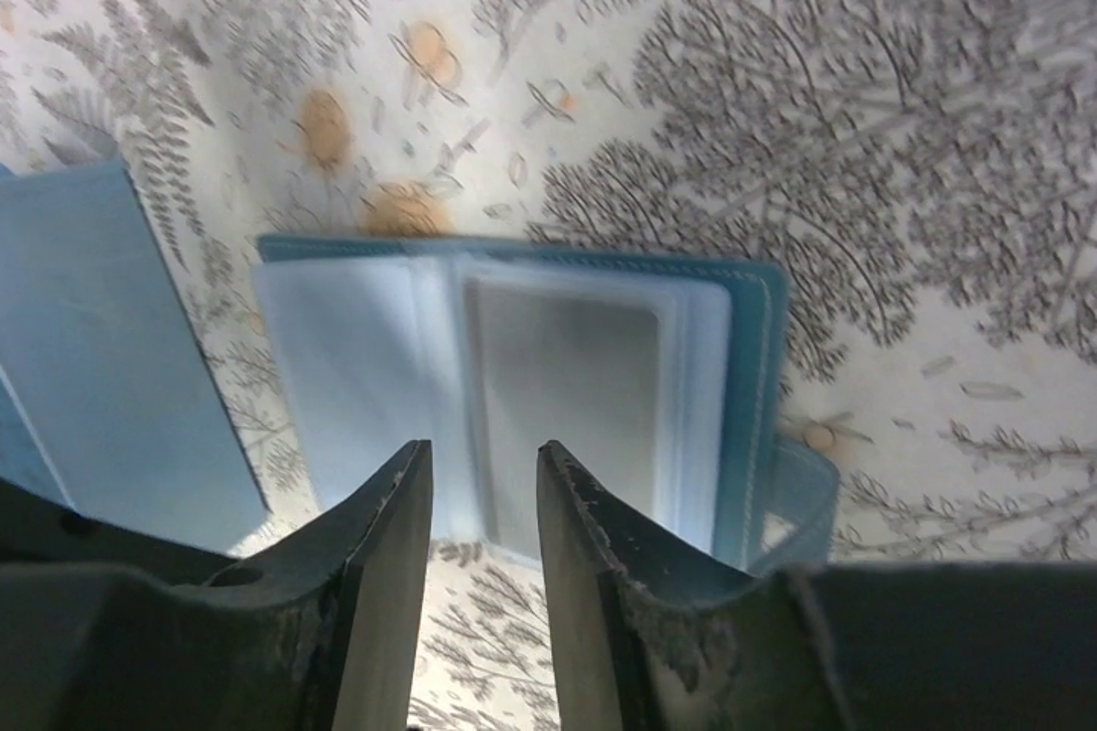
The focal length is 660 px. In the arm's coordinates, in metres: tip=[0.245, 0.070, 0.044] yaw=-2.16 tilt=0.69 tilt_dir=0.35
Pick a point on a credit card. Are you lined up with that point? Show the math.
Credit card: at (564, 389)
Where the gripper would land, going straight down: (551, 395)
Error right in the picture ~ 0.004 m
Error up in the picture ~ 0.003 m
Picture right, in the arm's axes = (cos(yaw), sin(yaw)) = (cos(-2.16), sin(-2.16)) = (-0.556, -0.831)
Picture up, in the arm's axes = (-sin(yaw), cos(yaw)) = (0.831, -0.556)
Move = error right * picture right + error up * picture up = 0.004 * (-0.556, -0.831) + 0.003 * (0.831, -0.556) = (0.000, -0.005) m
Target = tip + move = (0.245, 0.070) + (0.000, -0.005) = (0.245, 0.065) m
Length of the move = sqrt(0.000**2 + (-0.005)**2) = 0.005 m
Lined up (within 0.02 m)? 0.005 < 0.02, so yes
